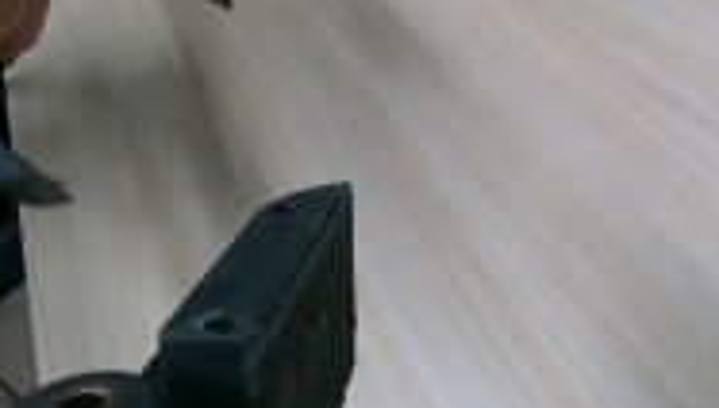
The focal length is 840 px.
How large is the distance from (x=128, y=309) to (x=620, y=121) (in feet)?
0.531

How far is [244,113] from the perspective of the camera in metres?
0.301

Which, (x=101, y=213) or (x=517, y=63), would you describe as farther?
(x=101, y=213)

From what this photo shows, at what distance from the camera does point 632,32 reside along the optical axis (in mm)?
221

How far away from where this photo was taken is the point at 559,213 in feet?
0.661

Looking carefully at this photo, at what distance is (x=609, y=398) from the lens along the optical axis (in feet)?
0.554

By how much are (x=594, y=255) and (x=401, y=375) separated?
0.177ft

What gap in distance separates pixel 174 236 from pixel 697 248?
0.558ft

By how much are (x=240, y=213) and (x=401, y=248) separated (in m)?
0.067

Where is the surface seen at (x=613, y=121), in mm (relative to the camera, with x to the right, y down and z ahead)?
(65, -21, 208)

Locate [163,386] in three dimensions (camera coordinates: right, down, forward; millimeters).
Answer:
(-16, 15, 73)

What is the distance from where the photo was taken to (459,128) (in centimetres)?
23.7

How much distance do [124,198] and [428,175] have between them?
5.01 inches

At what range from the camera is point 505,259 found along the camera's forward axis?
20.4cm

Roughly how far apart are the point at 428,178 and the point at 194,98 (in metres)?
0.126

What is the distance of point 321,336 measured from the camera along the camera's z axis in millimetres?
88

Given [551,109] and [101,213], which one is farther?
[101,213]

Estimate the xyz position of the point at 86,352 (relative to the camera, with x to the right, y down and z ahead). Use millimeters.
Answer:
(-82, 45, 275)

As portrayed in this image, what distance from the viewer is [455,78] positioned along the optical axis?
0.250m

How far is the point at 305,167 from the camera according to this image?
26.6 cm
